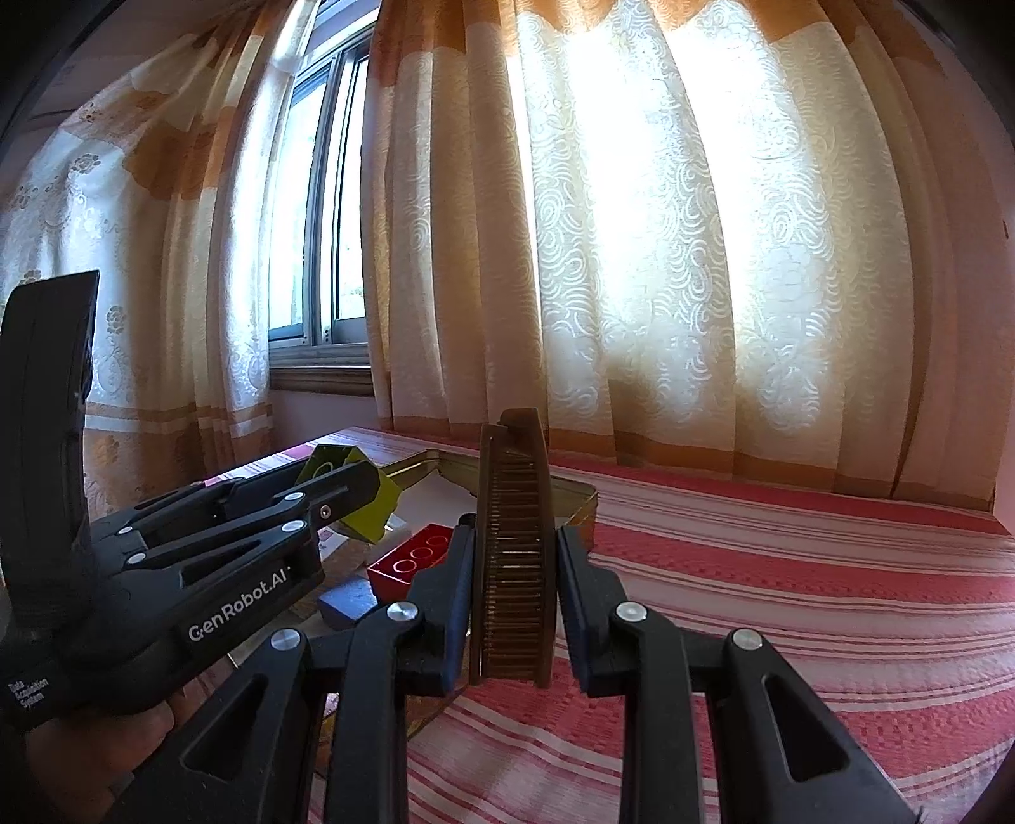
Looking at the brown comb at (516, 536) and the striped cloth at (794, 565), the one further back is the striped cloth.
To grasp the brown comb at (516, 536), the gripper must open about 1 inch.
